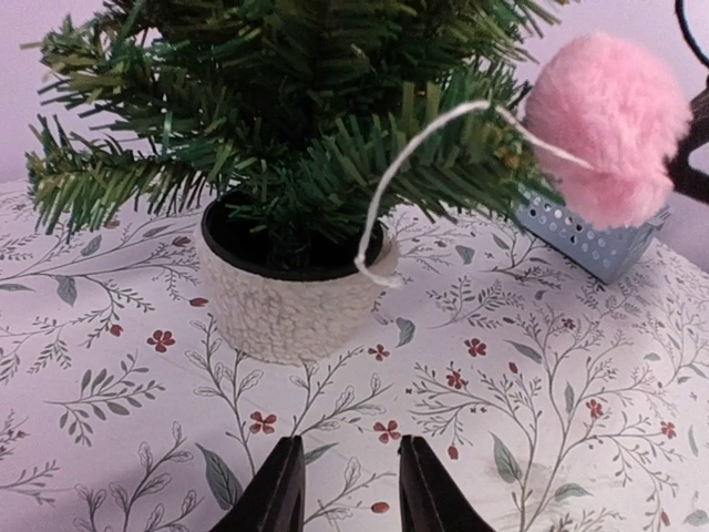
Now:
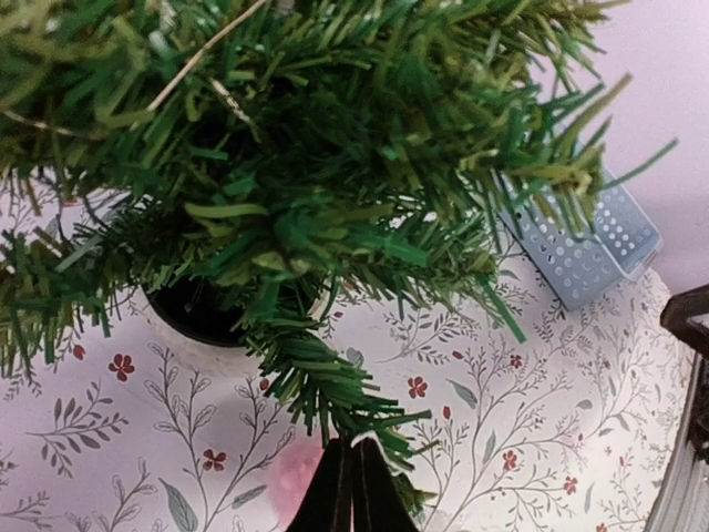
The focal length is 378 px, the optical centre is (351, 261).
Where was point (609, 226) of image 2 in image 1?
hidden
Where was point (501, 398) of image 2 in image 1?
[565, 354]
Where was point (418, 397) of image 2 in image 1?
[479, 355]
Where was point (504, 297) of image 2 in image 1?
[540, 276]
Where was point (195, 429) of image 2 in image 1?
[240, 392]
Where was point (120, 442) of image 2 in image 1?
[152, 408]
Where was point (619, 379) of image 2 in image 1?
[678, 336]
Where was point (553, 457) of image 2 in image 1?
[639, 404]
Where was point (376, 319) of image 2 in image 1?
[419, 295]
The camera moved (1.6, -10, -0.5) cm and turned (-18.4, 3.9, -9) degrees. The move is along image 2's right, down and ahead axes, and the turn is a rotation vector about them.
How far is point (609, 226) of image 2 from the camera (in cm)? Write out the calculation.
Match in image 1: hidden, so can't triangulate
Depth by eye ≈ 45.9 cm
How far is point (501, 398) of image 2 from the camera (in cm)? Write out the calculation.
Match in image 1: (565, 354)
Lens distortion: too large to triangulate
Depth by eye ≈ 27.2 cm
